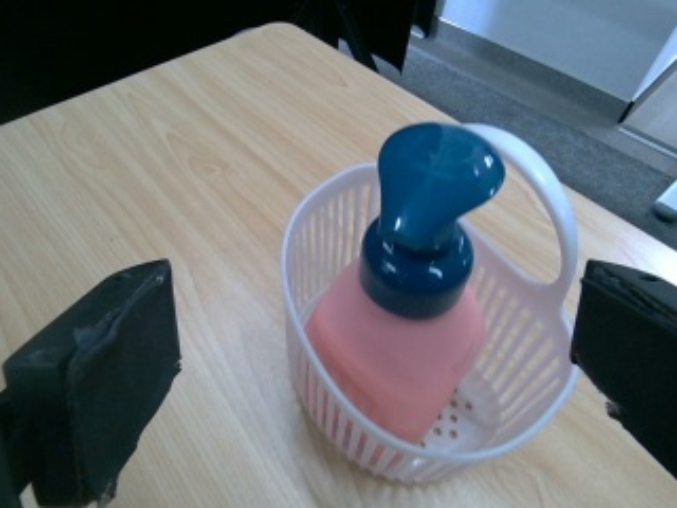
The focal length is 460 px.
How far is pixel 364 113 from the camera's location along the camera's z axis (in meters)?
0.417

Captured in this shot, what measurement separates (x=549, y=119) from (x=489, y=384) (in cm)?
141.3

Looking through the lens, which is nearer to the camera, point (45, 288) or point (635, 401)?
point (635, 401)

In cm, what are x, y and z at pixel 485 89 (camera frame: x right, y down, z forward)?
(48.8, -54.5, 153.0)

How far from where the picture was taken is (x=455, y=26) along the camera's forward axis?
1656mm

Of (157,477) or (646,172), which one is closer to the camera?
(157,477)

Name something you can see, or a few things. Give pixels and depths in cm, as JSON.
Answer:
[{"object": "small white plastic basket", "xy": [335, 240], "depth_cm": 24.4}, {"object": "pink soap bottle", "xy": [394, 358], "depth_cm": 16.3}]

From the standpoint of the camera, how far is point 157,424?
0.790ft

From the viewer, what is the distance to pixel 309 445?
23.8 cm

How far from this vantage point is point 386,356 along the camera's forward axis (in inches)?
6.45

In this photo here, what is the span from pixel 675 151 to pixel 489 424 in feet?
4.813

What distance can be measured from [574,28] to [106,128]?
1442 millimetres

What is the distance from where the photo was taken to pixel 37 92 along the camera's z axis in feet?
3.562

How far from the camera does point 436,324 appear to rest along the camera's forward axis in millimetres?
158

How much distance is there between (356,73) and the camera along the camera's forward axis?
458mm

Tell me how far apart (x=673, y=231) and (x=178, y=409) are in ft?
4.335

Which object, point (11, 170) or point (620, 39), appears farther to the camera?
point (620, 39)

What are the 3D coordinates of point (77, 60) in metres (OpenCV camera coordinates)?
(-0.640, -0.474, 1.110)
